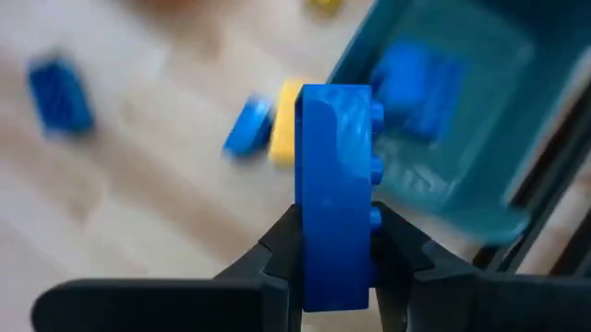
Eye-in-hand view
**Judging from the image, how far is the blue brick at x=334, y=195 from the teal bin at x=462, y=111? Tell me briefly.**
8.8 inches

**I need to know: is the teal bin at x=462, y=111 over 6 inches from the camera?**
yep

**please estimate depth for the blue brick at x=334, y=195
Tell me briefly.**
3.2 inches or so.

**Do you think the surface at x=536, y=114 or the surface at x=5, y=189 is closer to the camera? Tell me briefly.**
The surface at x=536, y=114, I think.

